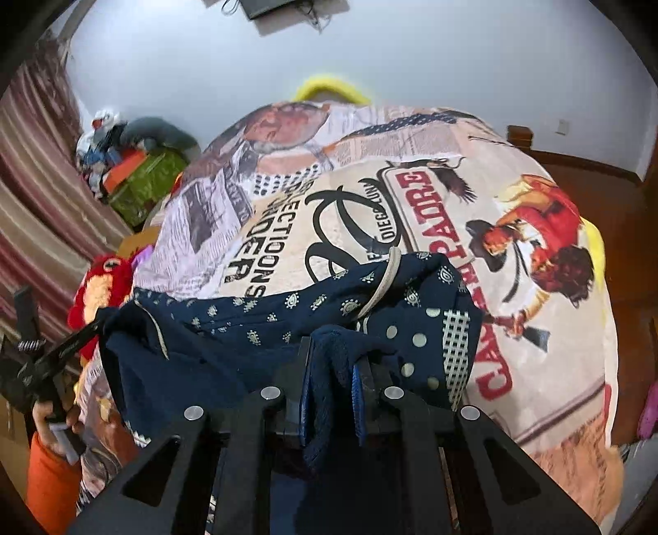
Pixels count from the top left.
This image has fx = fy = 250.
**I wonder if the surface at column 455, row 170 is further away from the camera than the surface at column 424, row 241. Write 1 for yes and 0 for no.**
1

**Give me the range from the camera to the surface at column 148, row 287.**
15.5 inches

**Say the depth of the surface at column 350, row 371.**
3.8 inches

**depth of the surface at column 234, row 336**
7.0 inches

**Find which of the surface at column 395, row 176 and the surface at column 284, row 333 lies farther from the camera.**
The surface at column 395, row 176

**Roughly how far is the surface at column 234, row 336 from the surface at column 350, row 371 in the actual scene?**
4.5 inches

